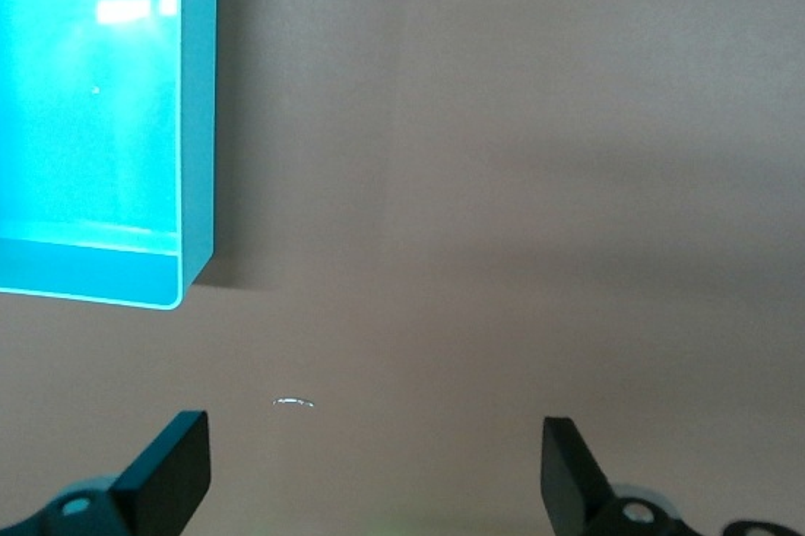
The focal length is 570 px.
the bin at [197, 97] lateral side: left
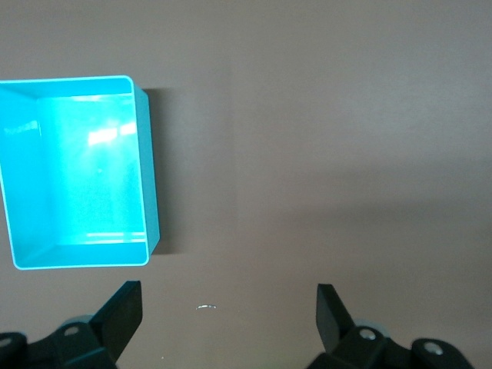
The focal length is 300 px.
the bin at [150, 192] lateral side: left
